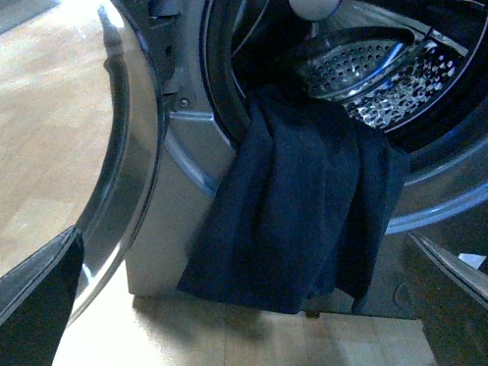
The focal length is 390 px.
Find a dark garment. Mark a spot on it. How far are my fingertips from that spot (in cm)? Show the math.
Where the fingertips would meet: pixel (241, 241), depth ≈ 10.2 cm
Dark garment: pixel (310, 189), depth ≈ 46.7 cm
Forward = object depth − fingertip depth = 46.7 − 10.2 = 36.5 cm
Right of the fingertips ≈ 12.0 cm
Down from the fingertips ≈ 0.4 cm
Total distance = √(forward² + right² + down²) = √(36.5² + 12.0² + 0.4²) = 38.4 cm
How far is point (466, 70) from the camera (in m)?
0.476
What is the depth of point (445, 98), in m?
0.500
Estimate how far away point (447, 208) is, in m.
0.506
